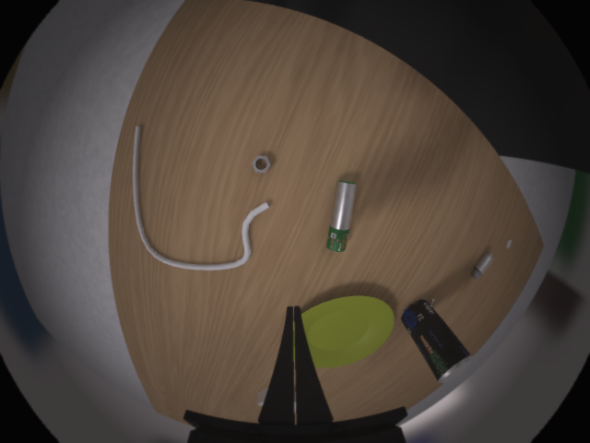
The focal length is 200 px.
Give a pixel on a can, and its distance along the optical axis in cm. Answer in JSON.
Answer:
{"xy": [435, 341], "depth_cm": 17.9}

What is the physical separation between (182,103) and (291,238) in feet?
0.628

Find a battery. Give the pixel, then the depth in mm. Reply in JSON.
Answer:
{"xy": [341, 215], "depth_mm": 188}

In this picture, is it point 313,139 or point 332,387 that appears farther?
point 332,387

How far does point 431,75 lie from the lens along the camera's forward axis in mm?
420

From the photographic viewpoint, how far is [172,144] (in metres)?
0.177

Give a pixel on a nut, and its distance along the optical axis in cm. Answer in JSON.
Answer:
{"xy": [255, 163], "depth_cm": 18.3}

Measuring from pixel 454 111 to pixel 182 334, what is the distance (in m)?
0.523

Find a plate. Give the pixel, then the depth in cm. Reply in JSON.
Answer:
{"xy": [346, 329], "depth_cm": 26.0}

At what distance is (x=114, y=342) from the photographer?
1.141 meters

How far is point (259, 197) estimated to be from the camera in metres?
0.200

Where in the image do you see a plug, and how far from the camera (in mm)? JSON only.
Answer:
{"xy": [482, 265], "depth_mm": 230}

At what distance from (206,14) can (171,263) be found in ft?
1.015

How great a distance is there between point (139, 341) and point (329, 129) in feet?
1.640

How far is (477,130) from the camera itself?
0.181 meters

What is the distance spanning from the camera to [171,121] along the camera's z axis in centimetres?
16.9

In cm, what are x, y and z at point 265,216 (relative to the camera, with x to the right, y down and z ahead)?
(-3.1, -0.5, 20.6)

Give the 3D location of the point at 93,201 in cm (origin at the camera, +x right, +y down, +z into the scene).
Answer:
(-118.4, -11.7, 75.0)

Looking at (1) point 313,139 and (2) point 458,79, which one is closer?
(1) point 313,139

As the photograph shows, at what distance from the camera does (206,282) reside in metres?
0.229

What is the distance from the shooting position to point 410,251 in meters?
0.229
